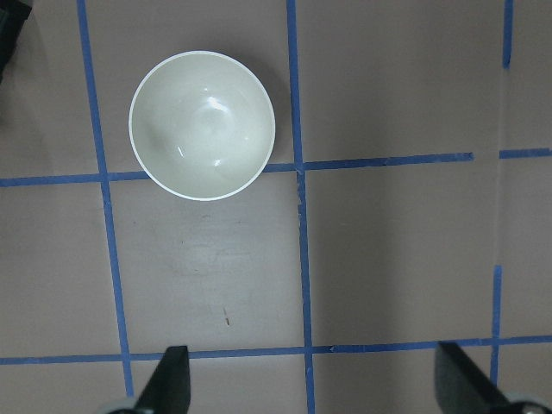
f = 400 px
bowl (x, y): (202, 126)
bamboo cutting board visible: false
